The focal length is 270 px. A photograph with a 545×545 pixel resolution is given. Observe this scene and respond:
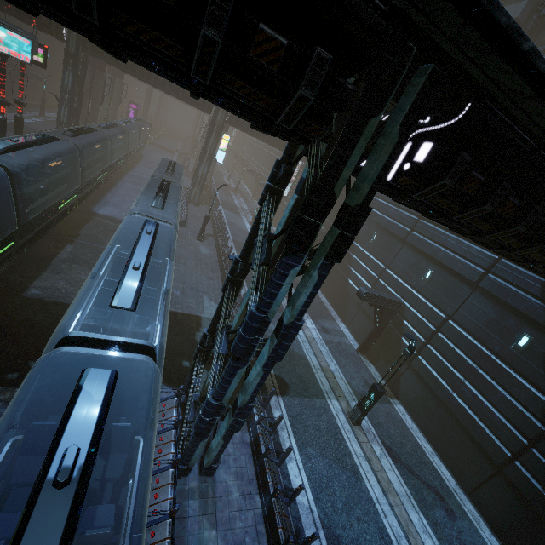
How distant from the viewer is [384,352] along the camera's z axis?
19.0 meters

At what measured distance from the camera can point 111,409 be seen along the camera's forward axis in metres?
6.56

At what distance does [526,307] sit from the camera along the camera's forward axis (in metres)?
12.6

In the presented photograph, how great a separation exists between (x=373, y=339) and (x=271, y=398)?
34.7 ft

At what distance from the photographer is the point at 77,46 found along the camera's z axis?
79.8ft

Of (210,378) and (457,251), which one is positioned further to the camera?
(457,251)

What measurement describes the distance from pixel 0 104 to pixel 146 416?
24.5 meters

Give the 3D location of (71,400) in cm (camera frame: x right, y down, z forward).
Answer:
(-325, 208, 442)

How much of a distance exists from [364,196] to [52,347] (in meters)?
13.8

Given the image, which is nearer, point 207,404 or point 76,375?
point 76,375

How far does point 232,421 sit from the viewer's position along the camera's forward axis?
7.80 meters

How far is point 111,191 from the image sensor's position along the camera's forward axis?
29.5 m

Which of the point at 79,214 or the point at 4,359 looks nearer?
the point at 4,359

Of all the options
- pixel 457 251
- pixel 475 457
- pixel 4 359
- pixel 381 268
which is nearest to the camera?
pixel 4 359

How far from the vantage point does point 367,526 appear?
386 inches

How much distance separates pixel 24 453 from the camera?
4.73m

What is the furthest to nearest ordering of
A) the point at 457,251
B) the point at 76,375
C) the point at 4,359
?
the point at 457,251, the point at 4,359, the point at 76,375

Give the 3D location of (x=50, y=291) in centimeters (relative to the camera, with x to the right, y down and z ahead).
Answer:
(-1159, 100, 1423)

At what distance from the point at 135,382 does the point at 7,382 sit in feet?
24.4

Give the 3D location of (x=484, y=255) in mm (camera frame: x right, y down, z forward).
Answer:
(11458, -941, 14695)

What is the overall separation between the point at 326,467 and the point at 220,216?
1056 inches

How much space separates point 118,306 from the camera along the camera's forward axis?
6770 millimetres

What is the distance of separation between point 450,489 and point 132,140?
1916 inches
